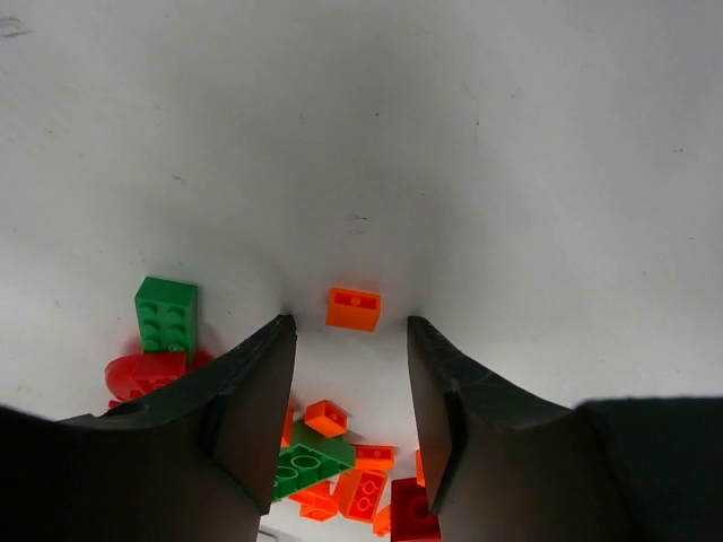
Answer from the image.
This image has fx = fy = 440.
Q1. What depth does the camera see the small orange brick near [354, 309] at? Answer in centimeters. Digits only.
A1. 13.5

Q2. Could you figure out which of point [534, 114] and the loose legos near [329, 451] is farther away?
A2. loose legos near [329, 451]

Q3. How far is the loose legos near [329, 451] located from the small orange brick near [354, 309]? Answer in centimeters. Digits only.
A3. 8.4

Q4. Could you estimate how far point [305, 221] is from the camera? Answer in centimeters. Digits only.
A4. 12.0

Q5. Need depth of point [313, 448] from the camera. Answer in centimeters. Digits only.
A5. 18.3

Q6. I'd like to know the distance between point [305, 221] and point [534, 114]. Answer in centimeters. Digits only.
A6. 6.2

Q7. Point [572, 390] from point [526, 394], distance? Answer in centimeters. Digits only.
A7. 10.9

